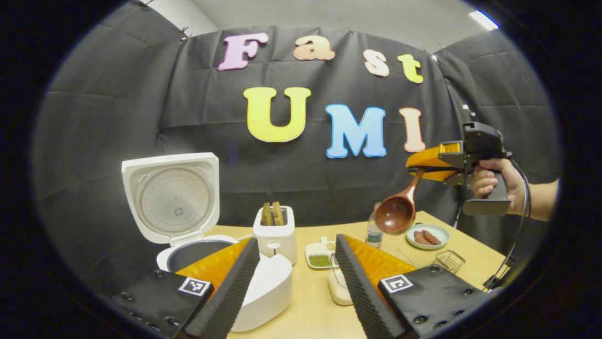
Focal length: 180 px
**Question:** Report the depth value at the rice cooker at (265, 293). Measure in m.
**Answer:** Looks like 0.220 m.

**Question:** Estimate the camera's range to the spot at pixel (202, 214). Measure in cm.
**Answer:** Somewhere near 44.9 cm.

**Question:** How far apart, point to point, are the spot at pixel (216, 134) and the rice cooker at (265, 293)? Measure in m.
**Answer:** Close to 0.865 m.

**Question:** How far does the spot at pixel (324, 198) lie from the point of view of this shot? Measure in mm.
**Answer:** Roughly 962 mm.

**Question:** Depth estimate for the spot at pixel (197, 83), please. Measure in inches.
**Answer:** Around 31.5 in.

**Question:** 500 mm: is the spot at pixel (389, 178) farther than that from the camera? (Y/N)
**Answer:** Y

